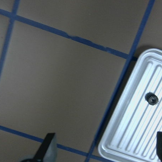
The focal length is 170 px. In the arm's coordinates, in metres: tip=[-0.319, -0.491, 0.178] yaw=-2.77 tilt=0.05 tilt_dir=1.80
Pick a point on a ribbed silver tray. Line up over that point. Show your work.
Ribbed silver tray: at (146, 54)
Going straight down, the gripper lands at: (99, 88)
Error right in the picture ≈ 0.093 m
Error up in the picture ≈ 0.071 m
Picture right, in the arm's axes = (cos(yaw), sin(yaw)) = (cos(-2.77), sin(-2.77)) = (-0.932, -0.363)
Picture up, in the arm's axes = (-sin(yaw), cos(yaw)) = (0.363, -0.932)
Move = error right × picture right + error up × picture up = 0.093 × (-0.932, -0.363) + 0.071 × (0.363, -0.932) = (-0.061, -0.100) m
Target = tip + move = (-0.319, -0.491) + (-0.061, -0.100) = (-0.380, -0.591) m
Distance to move = √((-0.061)² + (-0.100)²) = 0.117 m
Lined up before the move (within 0.02 m)? 0.117 ≥ 0.02, so no
